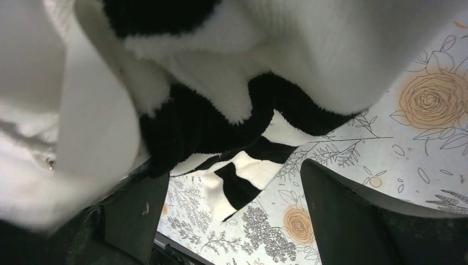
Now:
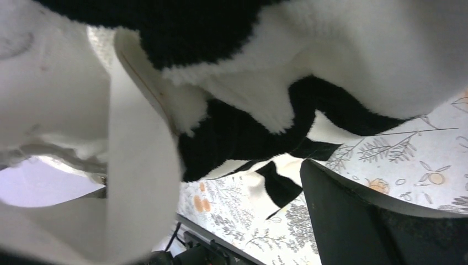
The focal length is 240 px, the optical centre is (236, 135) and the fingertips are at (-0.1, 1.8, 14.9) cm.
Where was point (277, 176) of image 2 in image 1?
[236, 178]
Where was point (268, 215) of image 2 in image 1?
[225, 217]
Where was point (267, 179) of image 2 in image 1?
[225, 181]
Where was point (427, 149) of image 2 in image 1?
[369, 155]
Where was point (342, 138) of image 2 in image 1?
[297, 140]
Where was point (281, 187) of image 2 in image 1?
[238, 189]
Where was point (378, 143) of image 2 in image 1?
[329, 149]
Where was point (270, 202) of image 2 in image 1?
[227, 204]
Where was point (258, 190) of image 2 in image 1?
[216, 192]
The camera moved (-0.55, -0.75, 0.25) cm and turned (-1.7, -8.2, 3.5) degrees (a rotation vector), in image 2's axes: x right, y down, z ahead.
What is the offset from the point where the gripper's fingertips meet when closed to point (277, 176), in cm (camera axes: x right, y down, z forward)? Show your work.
Same point in image 1: (236, 178)
Lens distortion: small
Without the rotation = (236, 178) rotated by (1.7, 8.2, -3.5) degrees = (273, 170)
Parallax in y = 170 - 176 = -6 px, too small to triangulate
Depth by eye ≈ 30.1 cm
Right of the camera = (x - centre x) · depth / focal length = (277 - 236) · 30.1 / 240 = 5.1 cm
Down from the camera = (y - centre y) · depth / focal length = (176 - 135) · 30.1 / 240 = 5.1 cm
Offset = (right, down, depth) - fingertips = (5.1, 5.1, 30.1) - (-0.1, 1.8, 14.9) = (5.2, 3.3, 15.2) cm
Between the fingers? no
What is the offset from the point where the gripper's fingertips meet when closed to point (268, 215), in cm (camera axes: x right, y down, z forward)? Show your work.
Same point in image 1: (225, 217)
Lens distortion: small
Without the rotation = (225, 217) rotated by (1.7, 8.2, -3.5) degrees = (264, 209)
Parallax in y = 209 - 215 = -6 px, too small to triangulate
Depth by eye ≈ 34.7 cm
Right of the camera ≈ 4.7 cm
Down from the camera ≈ 11.7 cm
Offset = (right, down, depth) - fingertips = (4.7, 11.7, 34.7) - (-0.1, 1.8, 14.9) = (4.8, 9.9, 19.8) cm
Between the fingers? no
